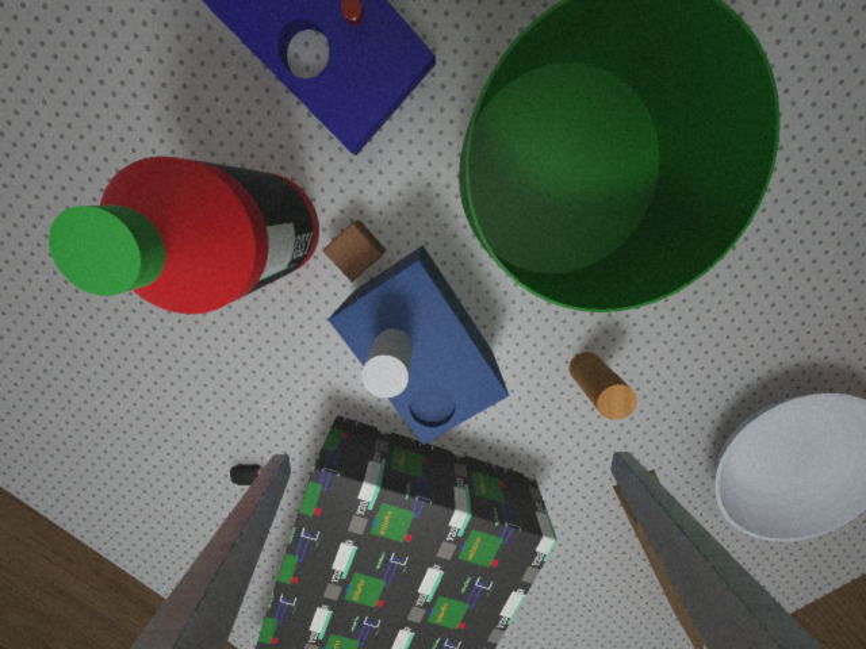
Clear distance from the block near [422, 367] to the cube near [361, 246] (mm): 7mm
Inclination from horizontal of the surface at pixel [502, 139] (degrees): 0°
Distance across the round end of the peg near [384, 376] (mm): 22mm
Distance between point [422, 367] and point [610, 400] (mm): 121mm
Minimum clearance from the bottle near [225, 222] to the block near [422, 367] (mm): 37mm
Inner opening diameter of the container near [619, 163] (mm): 129mm
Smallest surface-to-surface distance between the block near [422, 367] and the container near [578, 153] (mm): 32mm
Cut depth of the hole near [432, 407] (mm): 6mm
